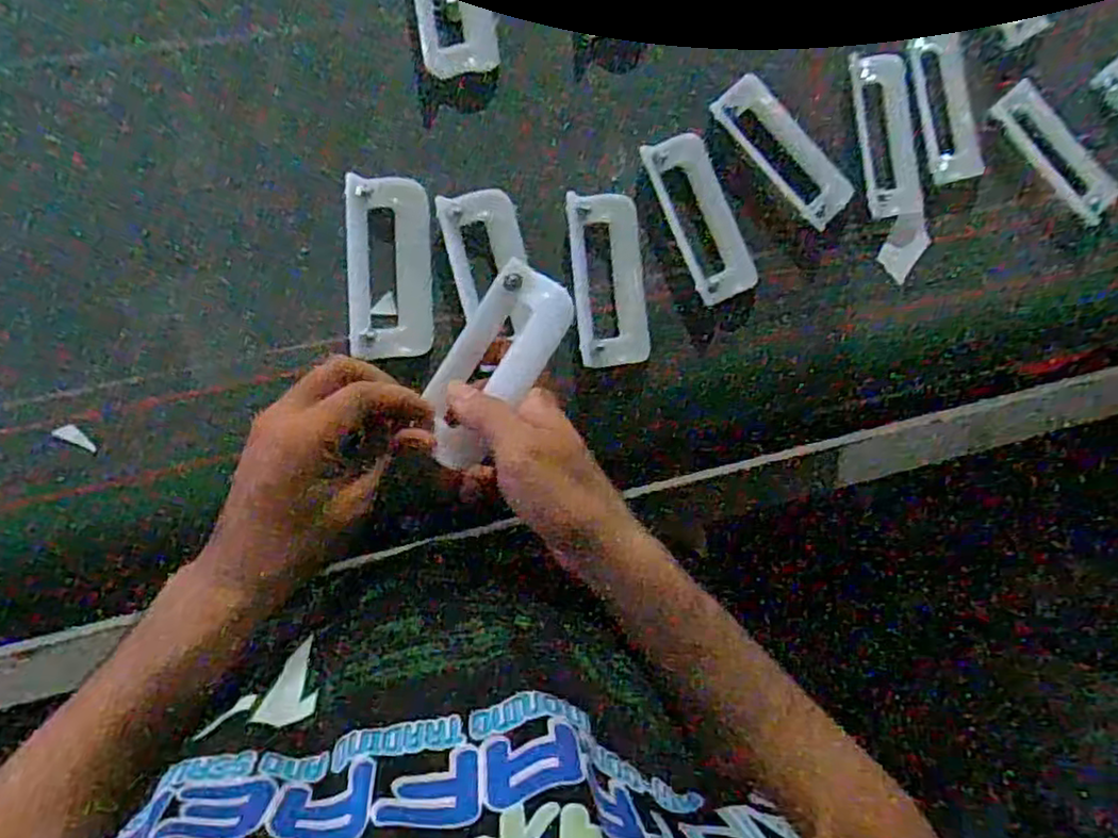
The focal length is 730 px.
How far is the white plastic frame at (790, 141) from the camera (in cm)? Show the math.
Opposite edges: (728, 88), (837, 213)
Actual size ≈ 12.3 cm
Size in pixels = sqrt((837 - 728)^2 + (213 - 88)^2) = 166 px
Depth = focal length * actual size / size in pixels = 730 * 12.3 / 166 = 54.1 cm
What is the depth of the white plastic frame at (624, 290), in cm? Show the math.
Opposite edges: (599, 194), (617, 366)
Actual size ≈ 12.3 cm
Size in pixels = sqrt((617 - 599)^2 + (366 - 194)^2) = 173 px
Depth = focal length * actual size / size in pixels = 730 * 12.3 / 173 = 51.9 cm
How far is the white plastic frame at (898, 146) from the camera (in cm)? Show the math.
Opposite edges: (875, 55), (897, 217)
Actual size ≈ 12.4 cm
Size in pixels = sqrt((897 - 875)^2 + (217 - 55)^2) = 163 px
Depth = focal length * actual size / size in pixels = 730 * 12.4 / 163 = 55.5 cm
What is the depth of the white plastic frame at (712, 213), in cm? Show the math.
Opposite edges: (667, 139), (734, 297)
Actual size ≈ 12.5 cm
Size in pixels = sqrt((734 - 667)^2 + (297 - 139)^2) = 172 px
Depth = focal length * actual size / size in pixels = 730 * 12.5 / 172 = 53.1 cm
